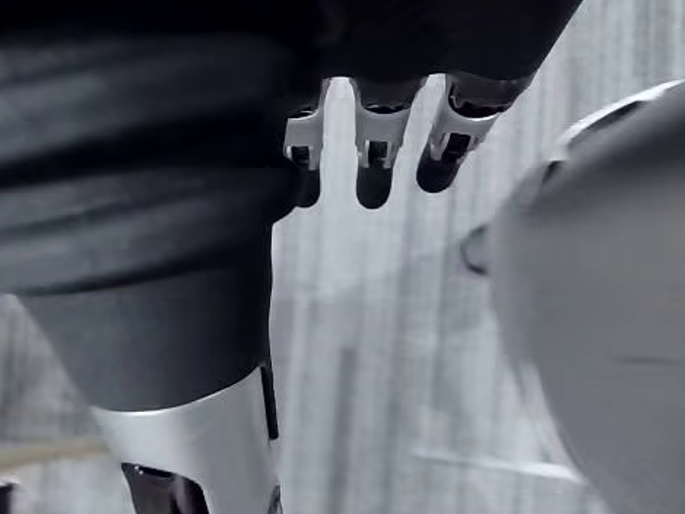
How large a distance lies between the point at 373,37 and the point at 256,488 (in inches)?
3.12

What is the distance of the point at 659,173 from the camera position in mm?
154

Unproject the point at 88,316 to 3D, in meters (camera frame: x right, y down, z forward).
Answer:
(-0.034, 0.008, 0.055)

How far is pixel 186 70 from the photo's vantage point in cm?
5.0

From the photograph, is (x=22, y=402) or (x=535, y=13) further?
(x=22, y=402)

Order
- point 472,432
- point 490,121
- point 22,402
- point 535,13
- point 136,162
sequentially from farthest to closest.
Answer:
1. point 22,402
2. point 472,432
3. point 490,121
4. point 535,13
5. point 136,162

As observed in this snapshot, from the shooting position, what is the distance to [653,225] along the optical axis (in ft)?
0.507

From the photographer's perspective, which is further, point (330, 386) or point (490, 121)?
point (330, 386)

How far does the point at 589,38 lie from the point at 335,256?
15.55 inches

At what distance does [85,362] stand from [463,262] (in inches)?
21.51

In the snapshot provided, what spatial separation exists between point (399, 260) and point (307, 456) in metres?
0.295

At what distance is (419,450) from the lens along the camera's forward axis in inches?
21.62

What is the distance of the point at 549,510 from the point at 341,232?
0.419 meters

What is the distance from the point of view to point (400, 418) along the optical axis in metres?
0.562

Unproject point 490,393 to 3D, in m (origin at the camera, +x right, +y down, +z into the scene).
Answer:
(0.176, 0.165, 0.541)

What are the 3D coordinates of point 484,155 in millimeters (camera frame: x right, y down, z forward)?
(174, -125, 591)

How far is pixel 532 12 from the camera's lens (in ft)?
0.268

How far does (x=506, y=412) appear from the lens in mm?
533

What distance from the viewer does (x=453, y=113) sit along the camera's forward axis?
13.6cm

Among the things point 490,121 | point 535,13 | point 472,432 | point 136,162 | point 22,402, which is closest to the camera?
point 136,162

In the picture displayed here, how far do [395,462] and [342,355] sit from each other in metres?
0.151

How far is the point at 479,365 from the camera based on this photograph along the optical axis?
54.9cm
